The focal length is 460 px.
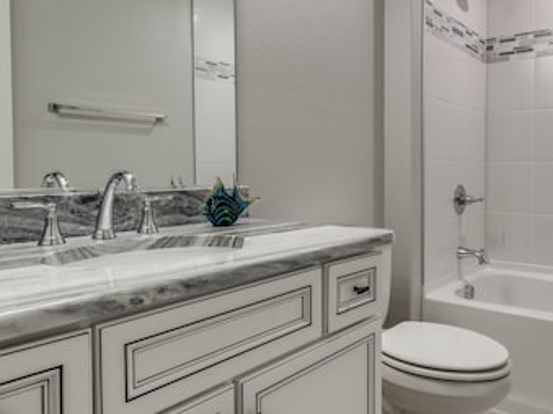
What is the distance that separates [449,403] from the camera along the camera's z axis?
4.19 feet

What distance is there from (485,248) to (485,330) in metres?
0.77

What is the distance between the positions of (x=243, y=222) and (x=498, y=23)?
1.86 meters

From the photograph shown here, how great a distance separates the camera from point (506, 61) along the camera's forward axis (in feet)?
7.31

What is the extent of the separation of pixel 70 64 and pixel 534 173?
6.83 feet

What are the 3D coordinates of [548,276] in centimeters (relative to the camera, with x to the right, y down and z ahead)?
(135, 35, 213)

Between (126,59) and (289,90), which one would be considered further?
(289,90)

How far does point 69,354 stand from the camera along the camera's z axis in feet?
1.99

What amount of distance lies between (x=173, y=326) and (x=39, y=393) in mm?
165

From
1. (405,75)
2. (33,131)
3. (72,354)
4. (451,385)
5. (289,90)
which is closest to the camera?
(72,354)

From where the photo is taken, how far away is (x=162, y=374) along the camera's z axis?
27.6 inches

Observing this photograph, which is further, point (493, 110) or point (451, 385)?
point (493, 110)

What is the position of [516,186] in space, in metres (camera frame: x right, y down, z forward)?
(1.27, -0.10, 2.26)

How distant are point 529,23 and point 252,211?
1796 mm

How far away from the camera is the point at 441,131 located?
1948mm

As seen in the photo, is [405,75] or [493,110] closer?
[405,75]

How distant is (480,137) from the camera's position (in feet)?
7.53

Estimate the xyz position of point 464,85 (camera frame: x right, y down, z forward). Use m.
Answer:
(0.93, -0.60, 2.11)

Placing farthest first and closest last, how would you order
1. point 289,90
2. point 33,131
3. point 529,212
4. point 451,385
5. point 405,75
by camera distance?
point 529,212
point 405,75
point 289,90
point 451,385
point 33,131

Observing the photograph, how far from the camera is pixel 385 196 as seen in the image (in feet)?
6.21

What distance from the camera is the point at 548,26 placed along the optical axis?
206cm

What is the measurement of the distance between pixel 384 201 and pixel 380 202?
0.05 feet

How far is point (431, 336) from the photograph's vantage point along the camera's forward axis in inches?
59.3
